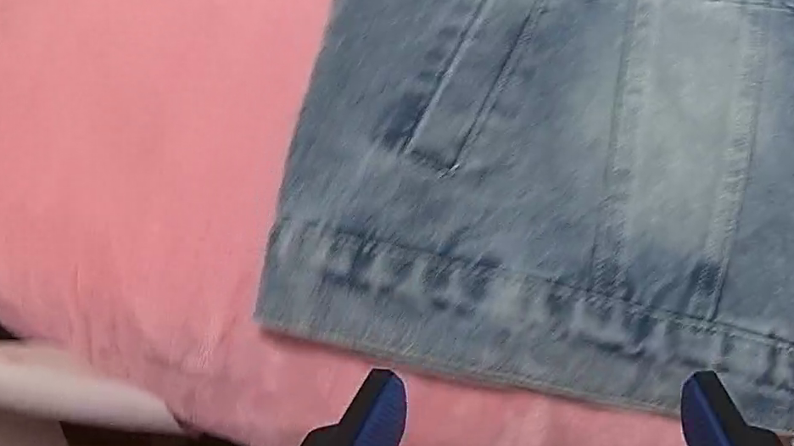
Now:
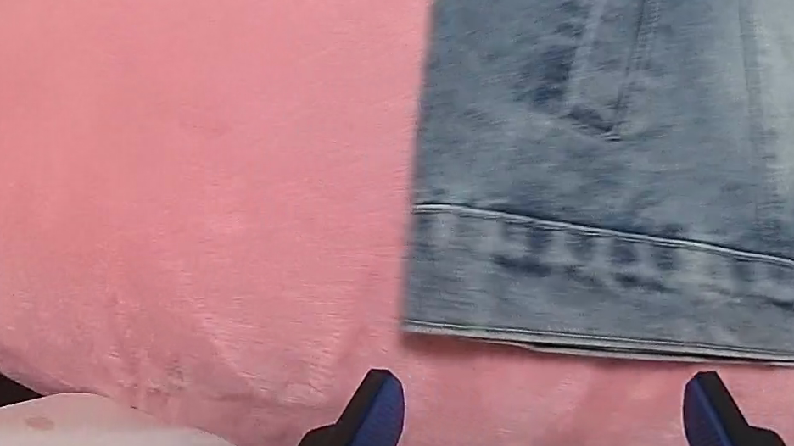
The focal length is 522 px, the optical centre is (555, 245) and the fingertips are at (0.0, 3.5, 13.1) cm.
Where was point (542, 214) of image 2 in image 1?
[371, 238]
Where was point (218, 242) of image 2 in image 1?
[144, 239]
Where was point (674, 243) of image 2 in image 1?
[491, 274]
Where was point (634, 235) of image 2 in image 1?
[451, 263]
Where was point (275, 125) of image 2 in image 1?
[191, 151]
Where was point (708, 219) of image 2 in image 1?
[533, 254]
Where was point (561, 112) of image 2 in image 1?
[407, 151]
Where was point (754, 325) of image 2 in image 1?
[570, 362]
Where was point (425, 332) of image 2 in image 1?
[266, 326]
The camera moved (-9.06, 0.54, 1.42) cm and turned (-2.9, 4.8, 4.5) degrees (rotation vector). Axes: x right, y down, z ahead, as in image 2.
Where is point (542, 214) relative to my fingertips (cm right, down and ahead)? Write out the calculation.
Same point in image 1: (371, 238)
Lens distortion: small
With the camera's turn undone = (371, 238) rotated by (2.9, -4.8, -4.5) degrees = (319, 228)
Disparity in x = 319 - 542 = -223 px
Pixels from centre = 319 - 555 = -236 px
Depth = (focal length · move right - pixels from centre · move ahead) / disparity = (522 · (-9.06) - (-236) · 1.42) / (-223) = (-4729.32 - (-335.12)) / (-223) = -4394.2 / (-223) = 19.7 cm
Right of the camera = (x - centre x) · depth / focal length = (542 - 555) · 19.7 / 522 = -0.5 cm
Down from the camera = (y - centre y) · depth / focal length = (214 - 245) · 19.7 / 522 = -1.2 cm
Offset = (right, down, depth) - fingertips = (-0.5, -1.2, 19.7) - (0.0, 3.5, 13.1) = (-0.5, -4.7, 6.6) cm
Between the fingers? no
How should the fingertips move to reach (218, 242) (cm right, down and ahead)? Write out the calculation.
Same point in image 1: (144, 239)
Lens distortion: too large to triangulate
Estimated depth ≈ 17.0 cm
Right of the camera ≈ -13.0 cm
Down from the camera ≈ -0.1 cm
Offset = (right, down, depth) - fingertips = (-13.0, -0.1, 17.0) - (0.0, 3.5, 13.1) = (-13.0, -3.6, 3.9) cm
Between the fingers? no
